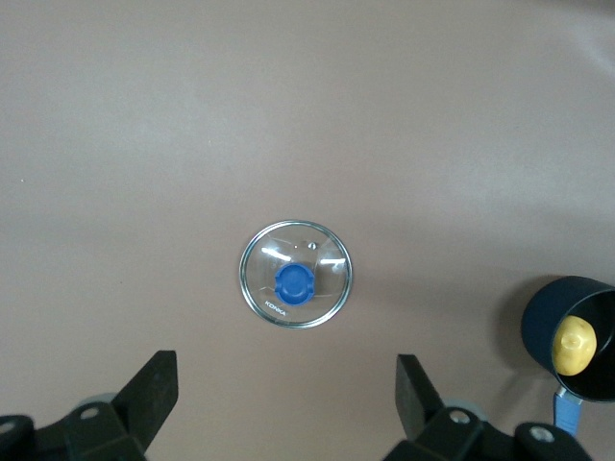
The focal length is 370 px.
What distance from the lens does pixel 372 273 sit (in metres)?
0.581

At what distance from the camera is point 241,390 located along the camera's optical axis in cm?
60.8

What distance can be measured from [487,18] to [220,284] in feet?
1.819

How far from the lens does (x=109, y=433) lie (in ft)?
0.309

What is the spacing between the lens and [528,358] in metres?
0.605

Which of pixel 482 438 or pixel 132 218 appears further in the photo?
pixel 132 218

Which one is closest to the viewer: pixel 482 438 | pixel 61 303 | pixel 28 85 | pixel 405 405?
pixel 482 438

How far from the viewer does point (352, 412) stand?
2.021 feet

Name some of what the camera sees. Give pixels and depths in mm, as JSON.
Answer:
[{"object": "lid", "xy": [296, 282], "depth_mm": 516}]

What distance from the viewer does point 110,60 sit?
528 mm

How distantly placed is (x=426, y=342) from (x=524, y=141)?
344mm

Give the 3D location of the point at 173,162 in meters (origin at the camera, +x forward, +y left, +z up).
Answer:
(0.551, 0.203, 0.107)

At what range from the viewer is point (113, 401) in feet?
0.380

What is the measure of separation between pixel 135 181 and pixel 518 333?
0.647 meters

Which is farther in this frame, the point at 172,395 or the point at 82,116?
the point at 82,116

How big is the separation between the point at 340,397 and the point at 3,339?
21.59 inches

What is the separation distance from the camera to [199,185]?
55.6 cm

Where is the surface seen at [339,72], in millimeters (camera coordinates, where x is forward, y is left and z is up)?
(535, -42, 234)
